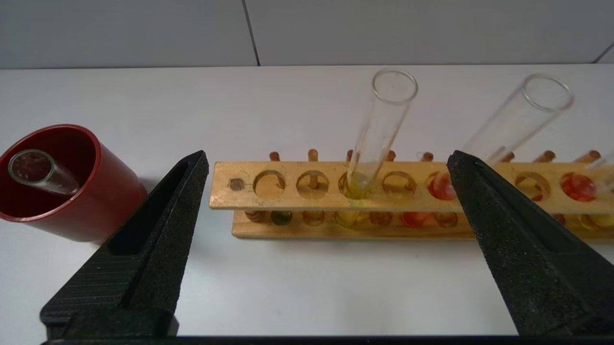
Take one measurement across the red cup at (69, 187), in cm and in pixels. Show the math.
True size ≈ 8.4 cm
Opposite edges: (55, 234), (87, 129)
Size in pixels = √((87 − 55)² + (234 − 129)²) = 110 px
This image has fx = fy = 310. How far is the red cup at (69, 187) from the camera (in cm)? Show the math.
Depth = focal length × true size ÷ size in pixels = 310 × 8.4 ÷ 110 = 23.7 cm
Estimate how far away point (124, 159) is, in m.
0.340
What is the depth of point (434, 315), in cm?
25.4
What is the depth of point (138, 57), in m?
0.388
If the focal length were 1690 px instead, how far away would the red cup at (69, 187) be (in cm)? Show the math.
Depth = focal length × true size ÷ size in pixels = 1690 × 8.4 ÷ 110 = 129.1 cm
